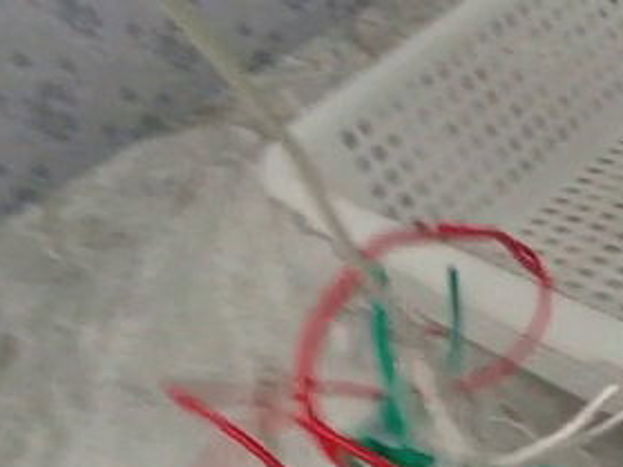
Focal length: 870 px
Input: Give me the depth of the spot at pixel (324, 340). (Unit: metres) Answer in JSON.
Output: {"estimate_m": 0.440}
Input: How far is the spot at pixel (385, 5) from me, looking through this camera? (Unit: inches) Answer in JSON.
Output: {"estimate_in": 29.7}
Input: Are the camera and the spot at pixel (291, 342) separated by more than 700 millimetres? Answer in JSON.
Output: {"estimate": false}
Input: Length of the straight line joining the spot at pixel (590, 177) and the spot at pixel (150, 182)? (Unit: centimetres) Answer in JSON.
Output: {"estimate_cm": 32.2}
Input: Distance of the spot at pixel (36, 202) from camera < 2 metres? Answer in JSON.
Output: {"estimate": true}
